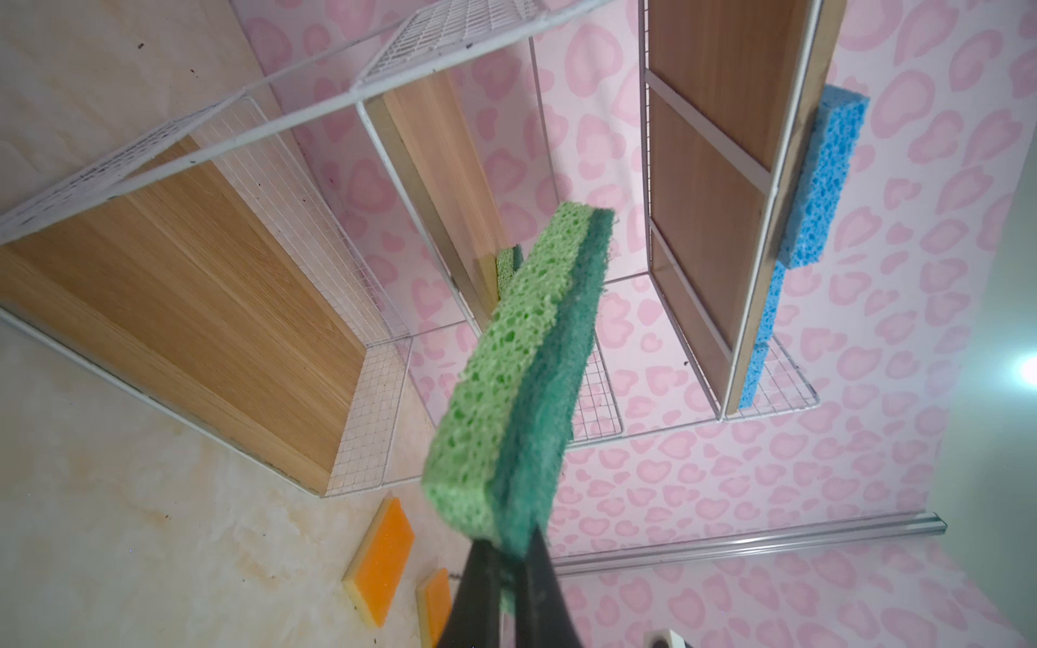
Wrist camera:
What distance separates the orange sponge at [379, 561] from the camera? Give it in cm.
Depth: 42.9 cm.
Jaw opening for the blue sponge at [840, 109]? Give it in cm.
About 1.9 cm across.
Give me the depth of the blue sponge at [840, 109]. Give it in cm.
Approximately 14.6 cm.
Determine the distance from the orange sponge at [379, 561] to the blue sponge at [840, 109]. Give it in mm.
About 528 mm, straight-line.
